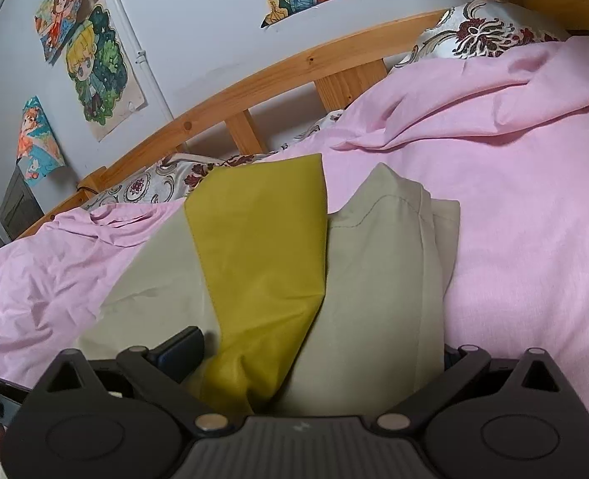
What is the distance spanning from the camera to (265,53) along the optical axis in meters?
0.510

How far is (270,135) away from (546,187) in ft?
1.622

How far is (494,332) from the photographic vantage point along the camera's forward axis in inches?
3.83

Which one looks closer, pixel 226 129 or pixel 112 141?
pixel 226 129

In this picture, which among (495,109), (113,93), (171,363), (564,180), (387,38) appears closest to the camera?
(171,363)

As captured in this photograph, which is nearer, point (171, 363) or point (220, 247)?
point (171, 363)

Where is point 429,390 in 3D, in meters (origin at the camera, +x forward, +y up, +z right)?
(0.064, -0.037, 0.033)

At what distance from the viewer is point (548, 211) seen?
0.126m

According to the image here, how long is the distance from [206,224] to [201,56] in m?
0.559

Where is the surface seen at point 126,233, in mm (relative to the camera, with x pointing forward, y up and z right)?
(515, 16, -312)

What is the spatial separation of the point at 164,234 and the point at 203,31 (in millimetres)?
553

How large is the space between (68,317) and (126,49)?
24.29 inches

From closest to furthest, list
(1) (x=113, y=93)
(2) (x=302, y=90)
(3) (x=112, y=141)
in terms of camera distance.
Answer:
1. (2) (x=302, y=90)
2. (1) (x=113, y=93)
3. (3) (x=112, y=141)

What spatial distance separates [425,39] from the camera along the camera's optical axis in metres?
0.287

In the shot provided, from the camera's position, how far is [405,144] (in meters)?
0.241

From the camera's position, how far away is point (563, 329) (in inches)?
3.03

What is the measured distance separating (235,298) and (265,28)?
0.548 metres

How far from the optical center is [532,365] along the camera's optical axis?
67 mm

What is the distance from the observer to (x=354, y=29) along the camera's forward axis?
0.438 metres

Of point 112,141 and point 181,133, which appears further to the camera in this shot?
point 112,141

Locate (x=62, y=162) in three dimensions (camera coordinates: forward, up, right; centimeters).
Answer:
(78.7, 26.7, -77.1)

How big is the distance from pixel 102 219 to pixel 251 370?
570mm

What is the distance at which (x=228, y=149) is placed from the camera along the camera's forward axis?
1.953 ft
